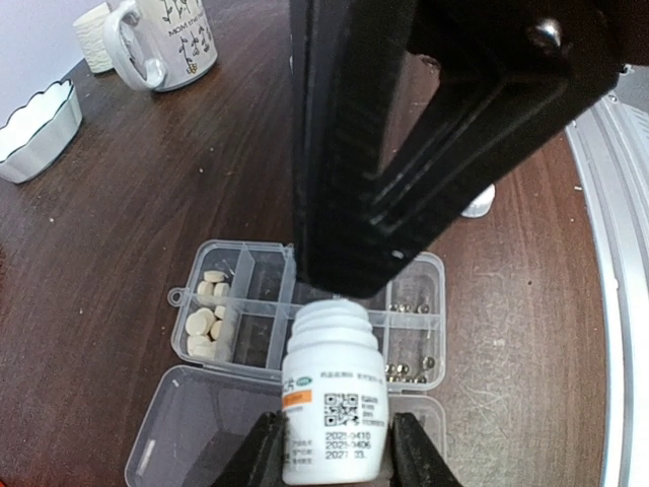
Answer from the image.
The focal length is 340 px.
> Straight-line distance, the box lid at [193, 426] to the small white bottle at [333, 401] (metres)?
About 0.103 m
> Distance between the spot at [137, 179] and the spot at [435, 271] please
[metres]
About 0.227 m
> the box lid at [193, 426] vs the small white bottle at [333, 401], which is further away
The box lid
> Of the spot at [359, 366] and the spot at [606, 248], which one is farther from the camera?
The spot at [606, 248]
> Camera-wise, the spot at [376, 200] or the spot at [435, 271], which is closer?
The spot at [376, 200]
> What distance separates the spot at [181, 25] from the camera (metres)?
About 0.243 m
